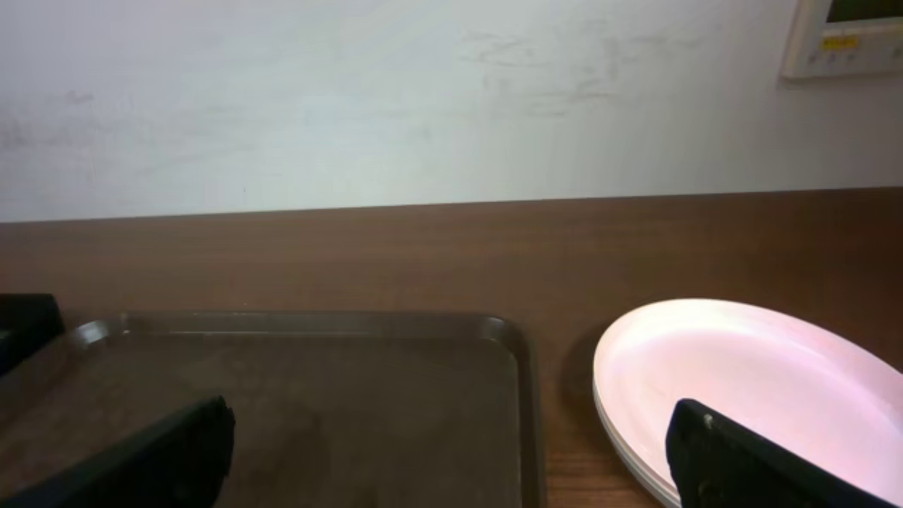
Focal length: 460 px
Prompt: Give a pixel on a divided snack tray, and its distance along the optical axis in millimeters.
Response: Divided snack tray not visible.

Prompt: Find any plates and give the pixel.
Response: x=747, y=381

